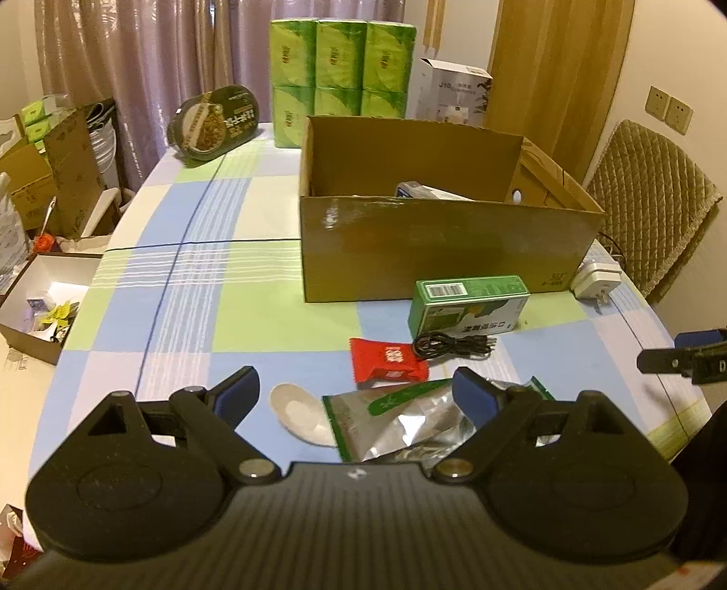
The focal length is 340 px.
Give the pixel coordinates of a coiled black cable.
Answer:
(449,347)

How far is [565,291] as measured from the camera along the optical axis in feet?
1.294

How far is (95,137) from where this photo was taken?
908mm

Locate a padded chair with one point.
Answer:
(649, 204)

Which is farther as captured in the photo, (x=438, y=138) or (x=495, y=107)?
(x=495, y=107)

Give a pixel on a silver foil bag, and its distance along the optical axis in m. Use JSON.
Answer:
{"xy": [400, 431], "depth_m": 0.210}

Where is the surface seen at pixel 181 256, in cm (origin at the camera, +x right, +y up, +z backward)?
(-21.9, 4.3, -37.8)

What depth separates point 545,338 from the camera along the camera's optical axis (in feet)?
1.100

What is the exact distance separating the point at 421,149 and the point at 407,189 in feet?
0.263

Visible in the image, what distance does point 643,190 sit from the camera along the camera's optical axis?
68.0 cm

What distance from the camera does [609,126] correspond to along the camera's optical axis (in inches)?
31.85

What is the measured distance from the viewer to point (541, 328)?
34.5cm

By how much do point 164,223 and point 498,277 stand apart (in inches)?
17.16

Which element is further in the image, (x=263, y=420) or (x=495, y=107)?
(x=495, y=107)

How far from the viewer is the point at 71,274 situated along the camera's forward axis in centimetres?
62.6

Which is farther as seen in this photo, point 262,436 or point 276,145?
point 276,145

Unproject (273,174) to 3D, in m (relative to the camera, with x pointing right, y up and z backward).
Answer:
(-0.143, 0.196, -0.532)

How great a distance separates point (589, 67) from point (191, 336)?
1172 millimetres

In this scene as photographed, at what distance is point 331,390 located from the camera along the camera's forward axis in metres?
0.280

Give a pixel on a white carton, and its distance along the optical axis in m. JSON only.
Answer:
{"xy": [453, 91], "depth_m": 0.581}

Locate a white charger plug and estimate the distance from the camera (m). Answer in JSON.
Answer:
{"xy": [595, 283], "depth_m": 0.346}

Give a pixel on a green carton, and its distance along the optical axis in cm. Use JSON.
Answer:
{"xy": [467, 304], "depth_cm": 29.0}

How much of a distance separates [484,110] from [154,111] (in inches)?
54.07
